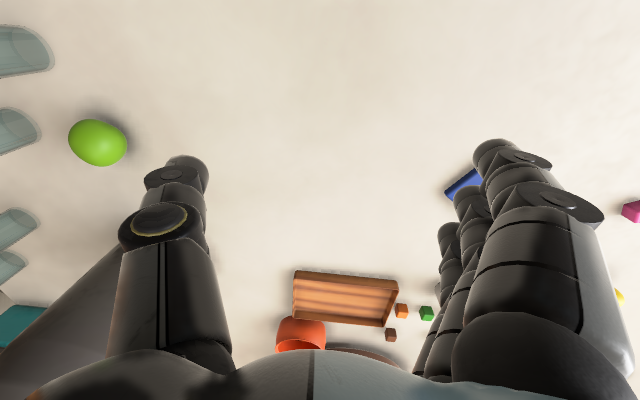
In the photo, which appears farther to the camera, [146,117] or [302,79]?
[146,117]

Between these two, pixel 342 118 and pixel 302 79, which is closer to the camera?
pixel 302 79

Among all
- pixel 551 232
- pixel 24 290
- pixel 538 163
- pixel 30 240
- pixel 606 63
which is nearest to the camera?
pixel 551 232

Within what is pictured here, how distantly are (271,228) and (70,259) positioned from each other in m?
0.600

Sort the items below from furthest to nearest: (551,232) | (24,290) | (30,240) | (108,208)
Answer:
(24,290) > (30,240) > (108,208) > (551,232)

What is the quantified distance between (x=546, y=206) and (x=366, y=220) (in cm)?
46.2

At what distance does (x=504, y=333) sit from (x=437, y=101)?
0.424m

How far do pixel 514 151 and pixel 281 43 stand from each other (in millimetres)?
355

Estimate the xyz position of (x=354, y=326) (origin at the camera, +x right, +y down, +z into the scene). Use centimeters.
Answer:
(10.9, 40.0, 77.0)

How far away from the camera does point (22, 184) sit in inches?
21.30

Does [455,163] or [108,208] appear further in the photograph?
[108,208]

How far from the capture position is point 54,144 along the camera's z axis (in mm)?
480

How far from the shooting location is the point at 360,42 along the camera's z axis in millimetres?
354

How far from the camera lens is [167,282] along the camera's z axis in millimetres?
73

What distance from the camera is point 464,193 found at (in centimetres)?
14.9

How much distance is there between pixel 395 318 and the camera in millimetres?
731

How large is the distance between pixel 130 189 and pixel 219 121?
27.8 cm

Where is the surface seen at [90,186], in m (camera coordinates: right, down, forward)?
(-0.501, -0.029, 0.532)

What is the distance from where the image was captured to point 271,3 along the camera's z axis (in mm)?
336

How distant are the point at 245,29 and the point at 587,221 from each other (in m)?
0.425

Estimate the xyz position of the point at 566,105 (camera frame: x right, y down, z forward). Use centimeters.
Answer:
(38.7, -14.8, 38.2)

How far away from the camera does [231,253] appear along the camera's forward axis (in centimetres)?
62.1

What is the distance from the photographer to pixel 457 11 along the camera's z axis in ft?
1.076
